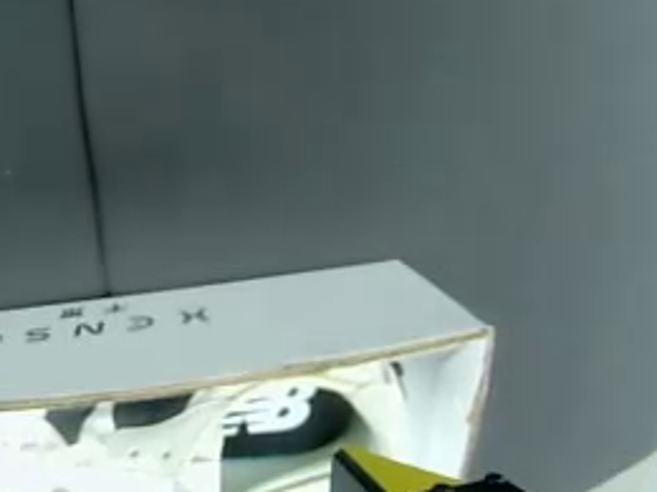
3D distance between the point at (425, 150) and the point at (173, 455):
23 cm
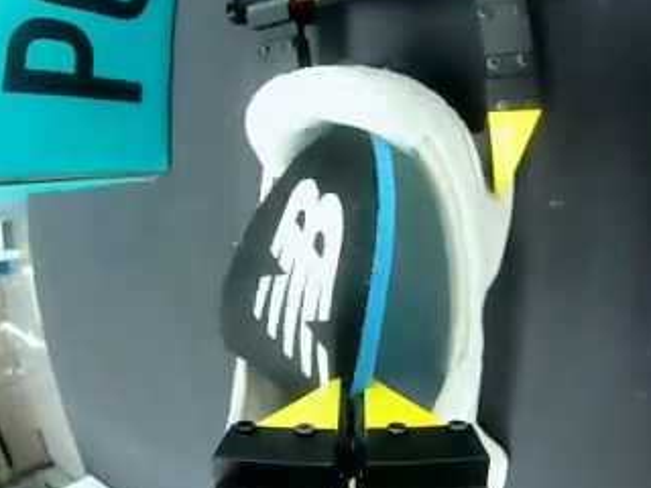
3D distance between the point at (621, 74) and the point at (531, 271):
10 cm
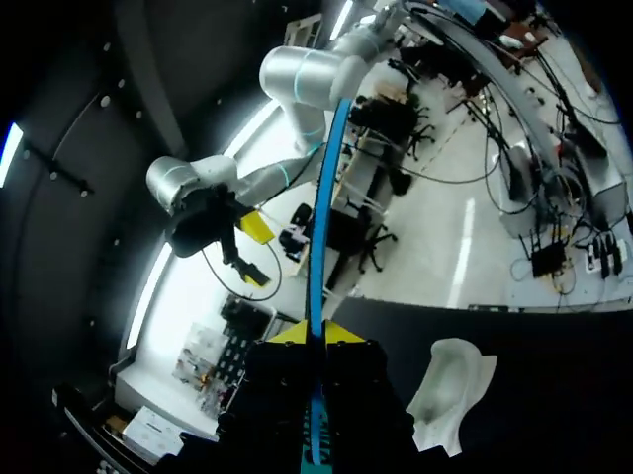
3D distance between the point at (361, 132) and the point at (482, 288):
361 cm
